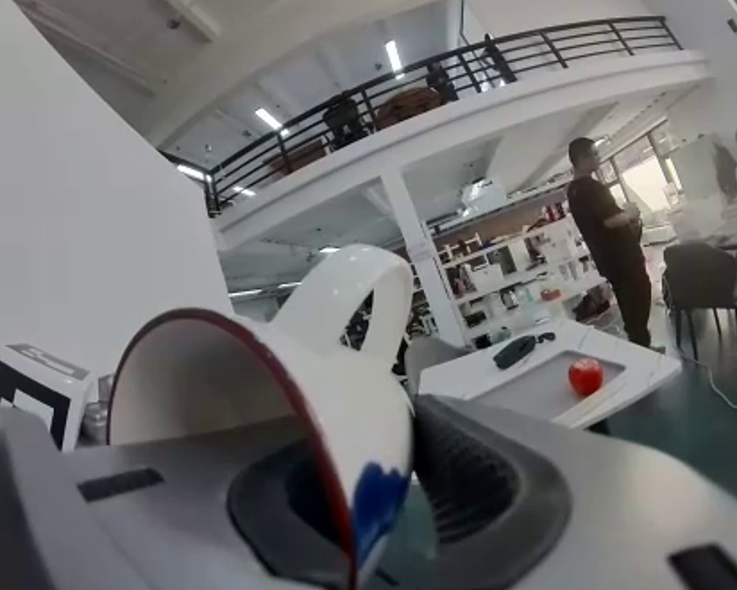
the surface at (263, 40) depth value (cm) ... 297
the surface at (194, 54) distance to camera (cm) ... 310
the surface at (603, 219) vs the surface at (546, 88) closest ... surface at (603, 219)
estimated depth of the surface at (406, 31) (cm) ... 373
the surface at (220, 47) depth (from camera) (cm) ... 304
the surface at (446, 95) depth estimate (cm) ... 282
the surface at (603, 219) distance from the surface at (546, 88) (cm) ... 212
